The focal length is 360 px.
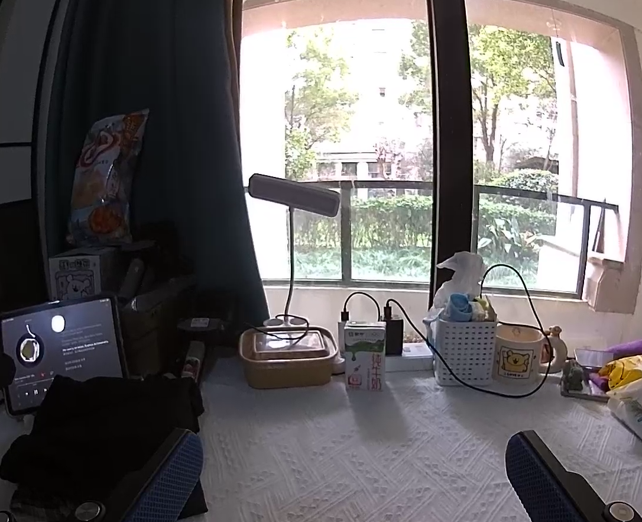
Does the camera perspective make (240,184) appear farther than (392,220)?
No

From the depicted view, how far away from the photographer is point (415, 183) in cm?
210.1

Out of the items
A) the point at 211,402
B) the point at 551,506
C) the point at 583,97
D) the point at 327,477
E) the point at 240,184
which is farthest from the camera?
the point at 583,97

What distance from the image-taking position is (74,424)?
0.337m

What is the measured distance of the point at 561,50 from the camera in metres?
1.656

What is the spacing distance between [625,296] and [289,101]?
2.351 meters

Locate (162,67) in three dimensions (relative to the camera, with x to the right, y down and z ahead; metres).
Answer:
(-0.343, -0.431, 0.663)

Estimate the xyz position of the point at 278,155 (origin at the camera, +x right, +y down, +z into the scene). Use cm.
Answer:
(-25.8, -63.8, 214.5)

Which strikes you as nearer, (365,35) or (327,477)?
(327,477)

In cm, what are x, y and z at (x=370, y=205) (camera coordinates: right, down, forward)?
(29.4, -34.0, 220.3)

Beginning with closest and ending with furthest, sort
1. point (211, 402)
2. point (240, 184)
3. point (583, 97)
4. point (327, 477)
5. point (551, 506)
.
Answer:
point (551, 506) → point (327, 477) → point (211, 402) → point (240, 184) → point (583, 97)

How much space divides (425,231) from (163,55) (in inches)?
70.99

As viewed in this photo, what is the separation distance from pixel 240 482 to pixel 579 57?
2.620 meters

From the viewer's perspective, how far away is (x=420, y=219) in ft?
7.035

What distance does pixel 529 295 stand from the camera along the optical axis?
2.031 metres

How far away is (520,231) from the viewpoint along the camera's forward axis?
2001 mm

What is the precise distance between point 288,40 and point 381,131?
2.693 ft

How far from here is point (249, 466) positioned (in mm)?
382

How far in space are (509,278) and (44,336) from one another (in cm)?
227.3

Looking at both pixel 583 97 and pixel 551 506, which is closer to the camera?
pixel 551 506

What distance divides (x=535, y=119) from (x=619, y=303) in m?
1.247

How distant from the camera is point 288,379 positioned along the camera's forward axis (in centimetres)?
56.4

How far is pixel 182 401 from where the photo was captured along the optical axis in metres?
0.421
